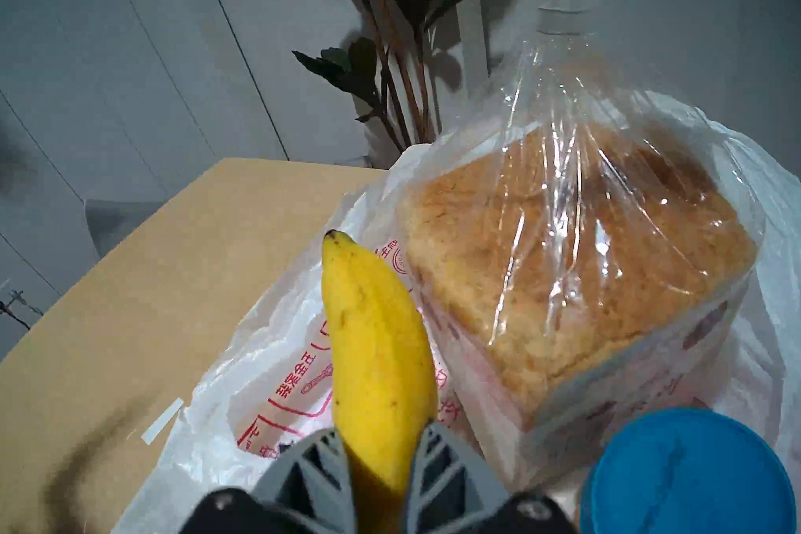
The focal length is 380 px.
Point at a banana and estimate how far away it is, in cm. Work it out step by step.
Pixel: (382, 360)
Edges: (333, 417), (437, 407)
Size in the image = √((437 − 333)² + (417 − 407)²) = 104 px
Physical size ≈ 3.2 cm
Depth = focal length × physical size ÷ size in the image = 380 × 3.2 ÷ 104 = 11.7 cm
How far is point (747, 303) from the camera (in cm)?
17.0
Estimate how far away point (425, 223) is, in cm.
17.0
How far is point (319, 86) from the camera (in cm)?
171.7
